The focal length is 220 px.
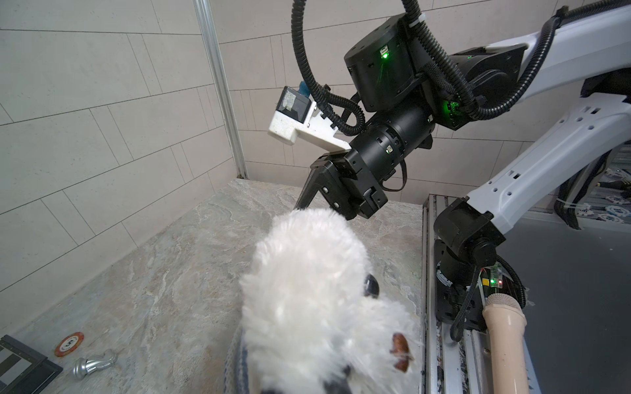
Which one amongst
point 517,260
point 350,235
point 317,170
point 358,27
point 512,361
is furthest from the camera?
point 358,27

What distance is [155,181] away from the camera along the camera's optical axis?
25.86 inches

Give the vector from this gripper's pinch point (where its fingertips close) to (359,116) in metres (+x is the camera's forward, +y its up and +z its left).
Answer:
(0.134, 0.141, -0.057)

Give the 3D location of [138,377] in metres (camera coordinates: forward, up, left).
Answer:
(0.350, -0.250, 0.264)

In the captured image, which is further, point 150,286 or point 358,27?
point 358,27

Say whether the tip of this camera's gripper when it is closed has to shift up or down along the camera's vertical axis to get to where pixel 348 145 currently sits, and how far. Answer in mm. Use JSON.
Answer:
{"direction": "up", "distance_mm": 112}

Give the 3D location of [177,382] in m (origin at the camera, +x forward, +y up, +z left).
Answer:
(0.340, -0.249, 0.196)

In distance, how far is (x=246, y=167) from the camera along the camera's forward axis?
0.956 meters

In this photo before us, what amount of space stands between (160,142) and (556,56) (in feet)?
2.641

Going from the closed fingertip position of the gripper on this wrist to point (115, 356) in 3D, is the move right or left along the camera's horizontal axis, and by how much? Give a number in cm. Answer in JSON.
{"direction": "left", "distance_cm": 32.0}

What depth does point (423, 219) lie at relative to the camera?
1.964 ft

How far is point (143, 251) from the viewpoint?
1.952 ft

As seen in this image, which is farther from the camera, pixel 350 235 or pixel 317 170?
pixel 317 170

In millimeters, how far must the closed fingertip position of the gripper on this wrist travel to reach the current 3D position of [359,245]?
47

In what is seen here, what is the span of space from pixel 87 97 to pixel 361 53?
627 millimetres

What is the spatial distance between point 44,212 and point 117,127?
0.233 meters

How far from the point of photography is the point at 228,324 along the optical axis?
0.408m

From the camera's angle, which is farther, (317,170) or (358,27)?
(358,27)

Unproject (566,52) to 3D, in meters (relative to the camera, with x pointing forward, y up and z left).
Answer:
(0.213, 0.142, -0.252)

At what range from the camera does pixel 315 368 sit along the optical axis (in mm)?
68

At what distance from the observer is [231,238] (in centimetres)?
60.7

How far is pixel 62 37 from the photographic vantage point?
451 mm

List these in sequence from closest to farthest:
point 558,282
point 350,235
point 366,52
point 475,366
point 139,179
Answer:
point 350,235, point 366,52, point 475,366, point 558,282, point 139,179

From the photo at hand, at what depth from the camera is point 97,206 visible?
0.544m

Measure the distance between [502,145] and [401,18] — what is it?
567 millimetres

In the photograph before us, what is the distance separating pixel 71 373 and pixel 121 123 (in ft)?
1.667

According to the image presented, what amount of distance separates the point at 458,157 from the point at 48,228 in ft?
3.319
